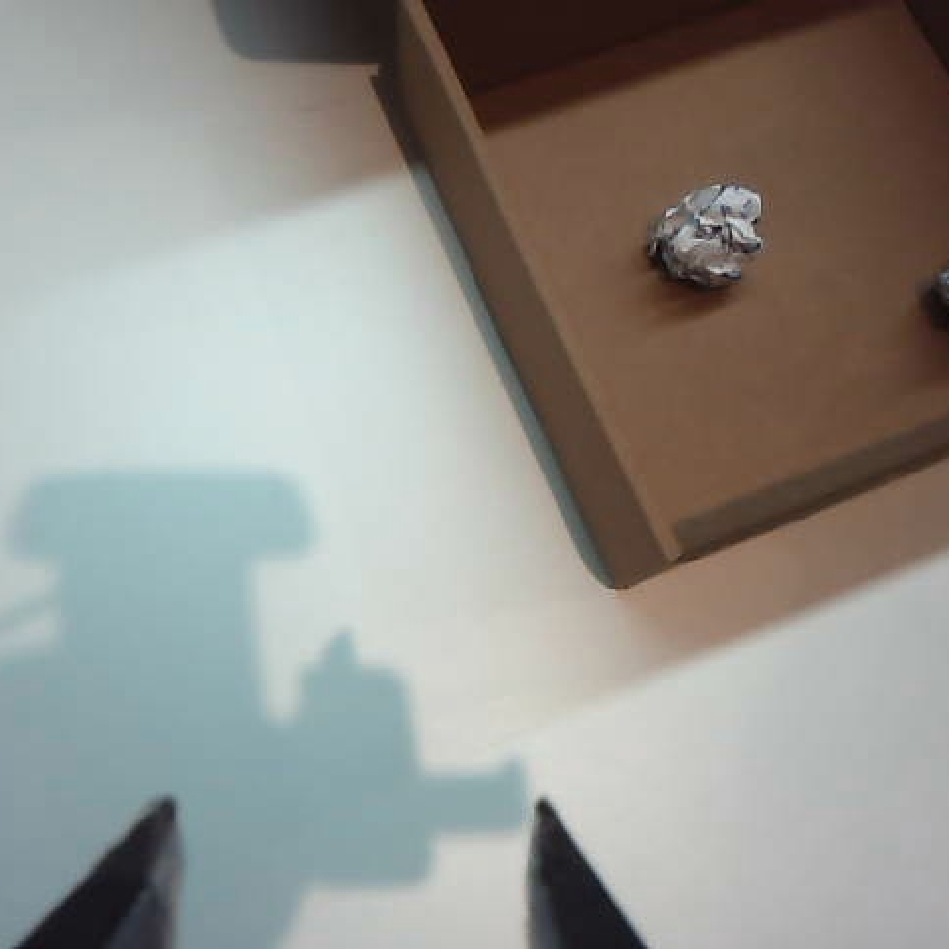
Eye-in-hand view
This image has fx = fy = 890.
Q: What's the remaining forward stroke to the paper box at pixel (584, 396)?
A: 16.1 cm
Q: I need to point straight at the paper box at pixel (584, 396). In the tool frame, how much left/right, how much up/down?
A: 4.7 cm to the right; 2.0 cm down
